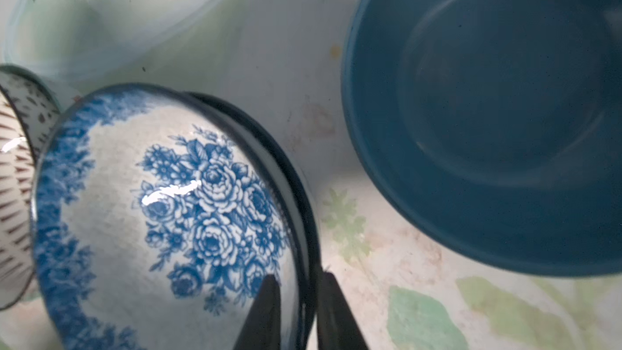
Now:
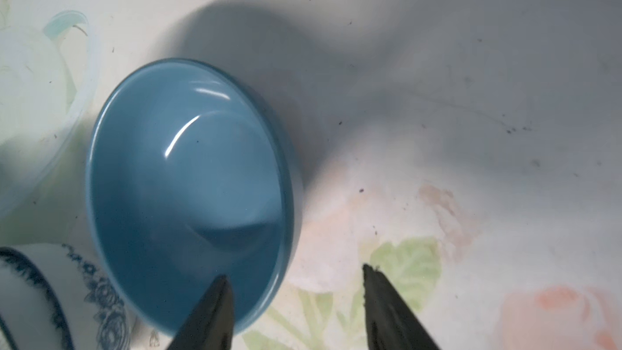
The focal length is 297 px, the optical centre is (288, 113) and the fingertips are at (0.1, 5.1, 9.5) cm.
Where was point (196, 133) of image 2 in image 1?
[463, 14]
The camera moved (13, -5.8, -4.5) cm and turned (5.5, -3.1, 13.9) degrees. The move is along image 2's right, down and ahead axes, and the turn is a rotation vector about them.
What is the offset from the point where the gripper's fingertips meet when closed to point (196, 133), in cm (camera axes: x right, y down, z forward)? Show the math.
Match in image 1: (463, 14)
Lens distortion: small
With the camera's turn undone = (463, 14) rotated by (-5.5, 3.1, -13.9) degrees = (453, 2)
Shift in x = 453 - 196 = 257 px
Pixels from centre = 453 - 288 = 165 px
Depth = (focal length · move right - pixels from centre · move ahead) / shift = (297 · 13 - 165 · (-4.5)) / 257 = (3861 - (-742.5)) / 257 = 4603.5 / 257 = 17.9 cm
Right of the camera = (x - centre x) · depth / focal length = (196 - 288) · 17.9 / 297 = -5.5 cm
Down from the camera = (y - centre y) · depth / focal length = (133 - 113) · 17.9 / 297 = 1.2 cm
Offset = (right, down, depth) - fingertips = (-5.5, 1.2, 17.9) - (0.1, 5.1, 9.5) = (-5.6, -3.9, 8.4) cm
Would the fingertips close on that exact spot? no
